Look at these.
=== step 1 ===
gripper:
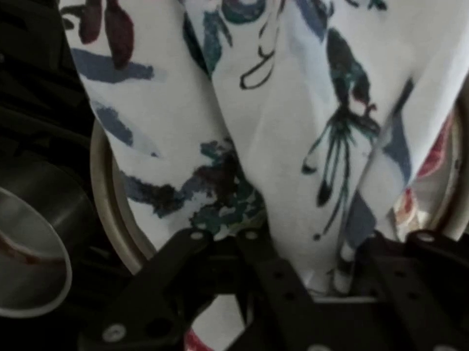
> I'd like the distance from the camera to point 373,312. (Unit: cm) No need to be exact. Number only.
9
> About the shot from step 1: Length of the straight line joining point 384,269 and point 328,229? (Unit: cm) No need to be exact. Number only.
3
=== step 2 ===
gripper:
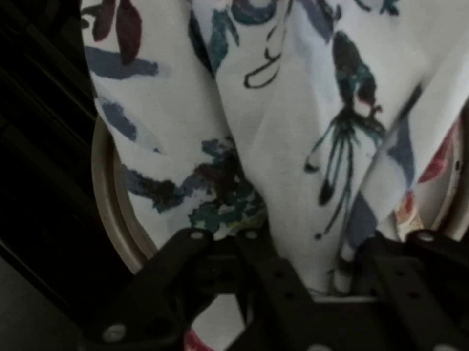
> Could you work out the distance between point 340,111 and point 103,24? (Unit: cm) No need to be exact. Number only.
9
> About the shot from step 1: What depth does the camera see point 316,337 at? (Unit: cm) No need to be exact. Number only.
7
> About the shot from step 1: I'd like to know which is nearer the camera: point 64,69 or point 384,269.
point 384,269
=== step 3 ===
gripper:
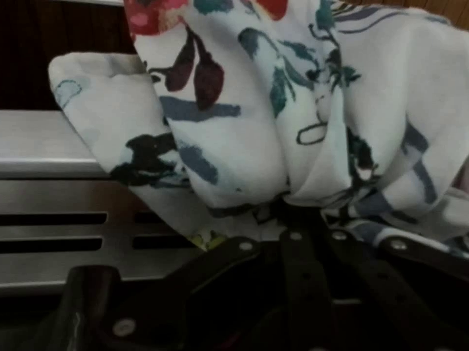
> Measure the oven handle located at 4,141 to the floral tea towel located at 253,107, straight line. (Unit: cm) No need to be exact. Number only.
10
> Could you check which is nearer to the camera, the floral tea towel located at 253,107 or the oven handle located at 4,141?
floral tea towel
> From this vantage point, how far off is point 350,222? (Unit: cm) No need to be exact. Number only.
13
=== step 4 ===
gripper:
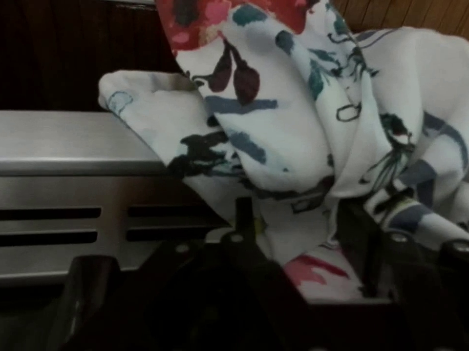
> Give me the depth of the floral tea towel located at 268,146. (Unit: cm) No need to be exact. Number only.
15
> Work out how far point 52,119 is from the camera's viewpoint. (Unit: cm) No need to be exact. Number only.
16
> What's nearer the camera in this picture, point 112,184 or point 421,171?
point 421,171
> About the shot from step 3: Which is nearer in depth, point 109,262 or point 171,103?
point 171,103
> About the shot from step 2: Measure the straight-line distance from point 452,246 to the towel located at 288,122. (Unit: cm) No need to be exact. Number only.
7
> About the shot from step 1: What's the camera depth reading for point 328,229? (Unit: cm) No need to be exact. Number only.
13
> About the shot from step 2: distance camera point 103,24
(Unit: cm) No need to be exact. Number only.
13
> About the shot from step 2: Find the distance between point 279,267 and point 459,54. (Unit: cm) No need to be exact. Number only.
9
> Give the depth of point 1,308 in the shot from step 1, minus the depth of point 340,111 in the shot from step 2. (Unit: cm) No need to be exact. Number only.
22
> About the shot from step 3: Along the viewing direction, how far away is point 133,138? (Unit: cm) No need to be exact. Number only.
12
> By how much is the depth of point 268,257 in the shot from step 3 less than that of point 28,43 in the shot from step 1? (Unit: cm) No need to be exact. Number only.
19
